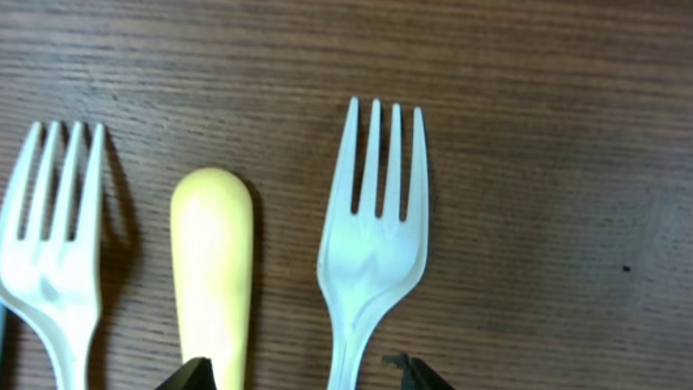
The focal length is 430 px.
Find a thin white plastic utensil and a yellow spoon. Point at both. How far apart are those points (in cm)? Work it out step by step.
Thin white plastic utensil: at (371, 251), depth ≈ 11.6 cm
Yellow spoon: at (212, 237), depth ≈ 11.4 cm
Gap in the image plane ≈ 4.3 cm
Depth gap = 11.6 - 11.4 = 0.2 cm
Straight-line distance = √(gap in the image plane² + depth gap²) = √(4.3² + 0.2²) = 4.3 cm
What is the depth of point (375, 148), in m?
0.116
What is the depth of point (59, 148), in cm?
11.7
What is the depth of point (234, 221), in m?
0.115
